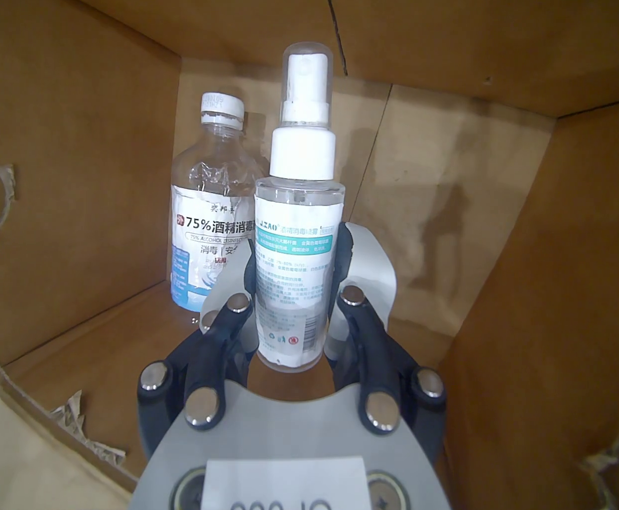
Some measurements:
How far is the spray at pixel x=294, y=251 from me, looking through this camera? about 3.6 inches
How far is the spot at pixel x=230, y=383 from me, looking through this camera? about 2.5 inches
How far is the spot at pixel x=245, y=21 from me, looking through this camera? about 4.5 inches
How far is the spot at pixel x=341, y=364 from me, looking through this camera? about 3.2 inches
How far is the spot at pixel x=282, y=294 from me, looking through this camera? about 3.9 inches
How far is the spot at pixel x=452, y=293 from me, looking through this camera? about 7.3 inches
